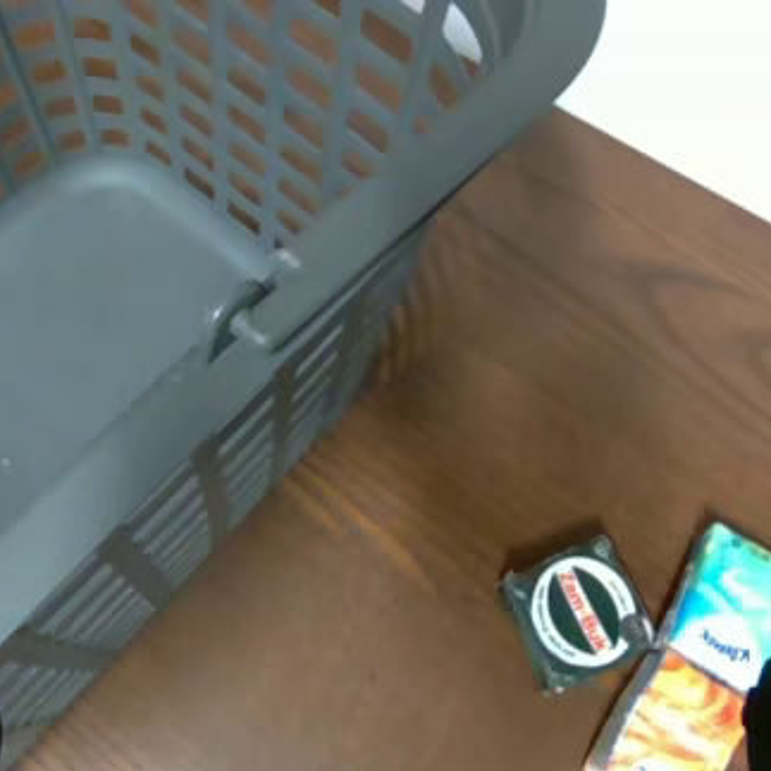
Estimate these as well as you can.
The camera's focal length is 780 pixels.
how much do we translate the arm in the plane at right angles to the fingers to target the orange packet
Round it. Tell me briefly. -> 15 cm right and 23 cm down, roughly.
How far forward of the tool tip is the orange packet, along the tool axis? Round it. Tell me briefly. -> About 20 cm along the axis.
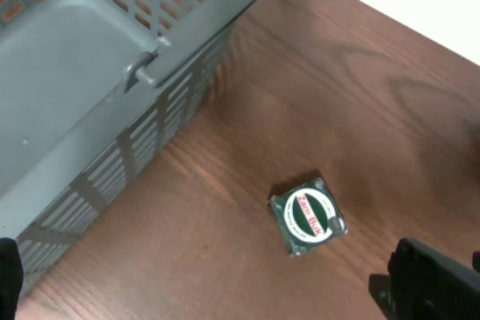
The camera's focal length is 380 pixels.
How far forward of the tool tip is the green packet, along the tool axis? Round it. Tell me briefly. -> About 25 cm along the axis.
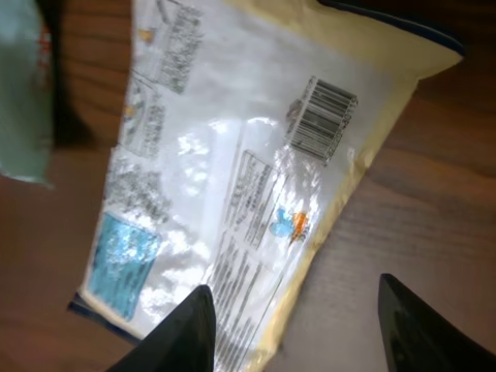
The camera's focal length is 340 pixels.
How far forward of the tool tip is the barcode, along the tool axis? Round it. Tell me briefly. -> About 8 cm along the axis.
